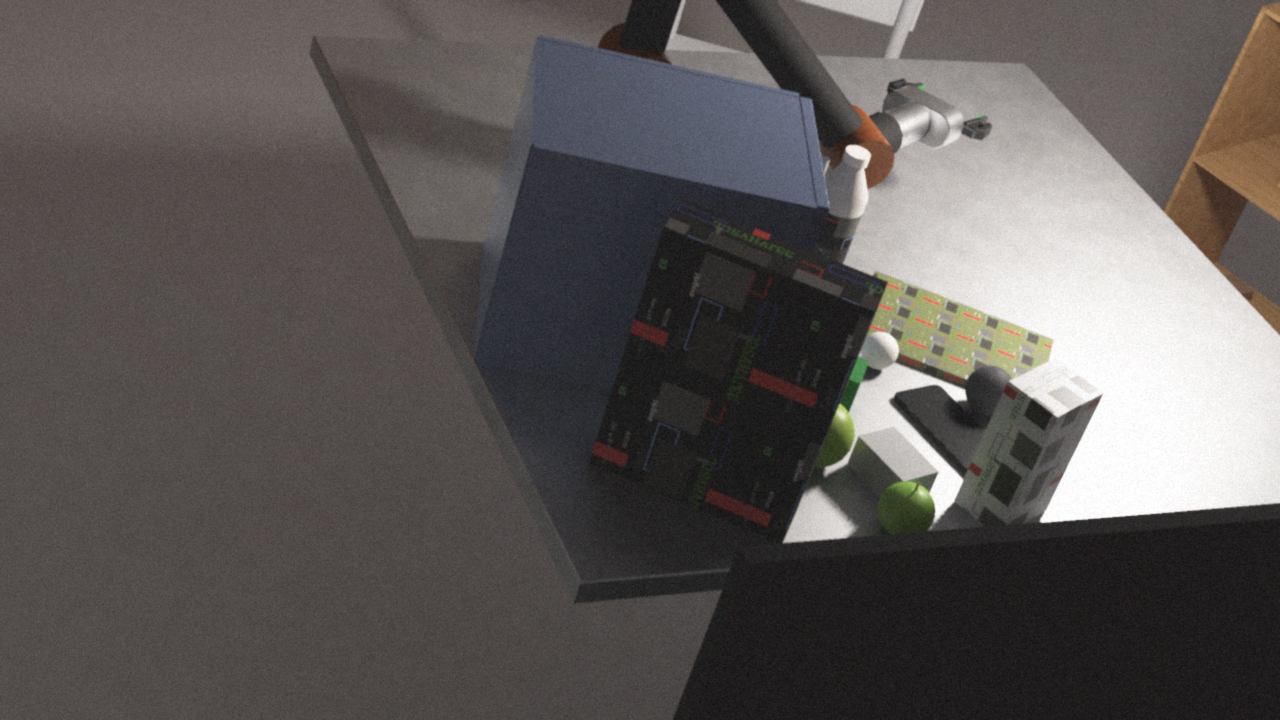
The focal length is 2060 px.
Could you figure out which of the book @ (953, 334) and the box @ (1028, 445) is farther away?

The book

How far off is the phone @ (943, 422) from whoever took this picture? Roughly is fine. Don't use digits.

Eight feet

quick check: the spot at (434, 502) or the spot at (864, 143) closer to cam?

The spot at (864, 143)

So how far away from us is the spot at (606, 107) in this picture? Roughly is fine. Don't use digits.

Seven feet

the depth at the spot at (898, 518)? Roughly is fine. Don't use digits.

Seven feet

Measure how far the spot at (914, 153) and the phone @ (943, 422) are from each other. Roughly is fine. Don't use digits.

Two feet

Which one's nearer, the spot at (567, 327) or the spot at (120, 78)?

The spot at (567, 327)

